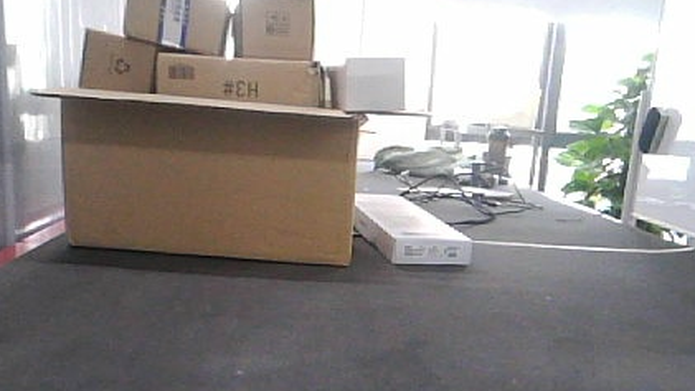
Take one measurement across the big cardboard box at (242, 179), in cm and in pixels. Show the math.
Real span ≈ 43.9 cm
Opposite edges: (62, 166), (354, 188)
Span in the image = √((354 - 62)² + (188 - 166)²) = 293 px
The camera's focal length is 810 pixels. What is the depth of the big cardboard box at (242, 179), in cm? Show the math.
Distance = focal length × real span / span in the image = 810 × 43.9 / 293 = 121.4 cm
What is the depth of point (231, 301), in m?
1.053
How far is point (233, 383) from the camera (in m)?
0.759
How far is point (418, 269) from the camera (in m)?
1.331
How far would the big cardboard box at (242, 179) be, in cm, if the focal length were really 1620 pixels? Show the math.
Distance = focal length × real span / span in the image = 1620 × 43.9 / 293 = 242.7 cm
